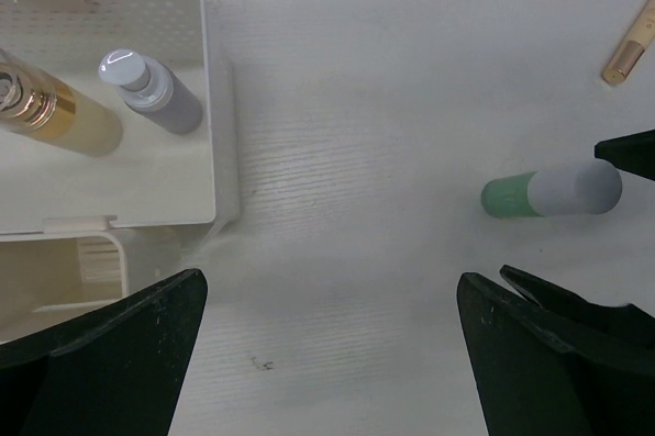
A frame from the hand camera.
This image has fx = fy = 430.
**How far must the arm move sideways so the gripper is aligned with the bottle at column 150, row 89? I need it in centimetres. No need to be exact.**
left: 10 centimetres

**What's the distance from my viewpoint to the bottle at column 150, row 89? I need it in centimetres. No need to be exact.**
22 centimetres

